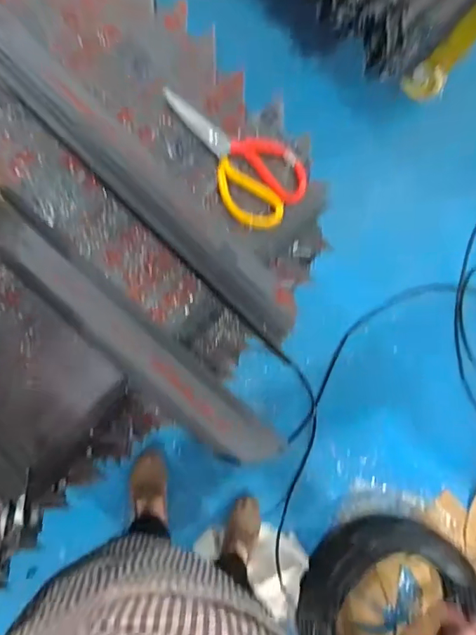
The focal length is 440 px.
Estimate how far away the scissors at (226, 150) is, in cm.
56.1
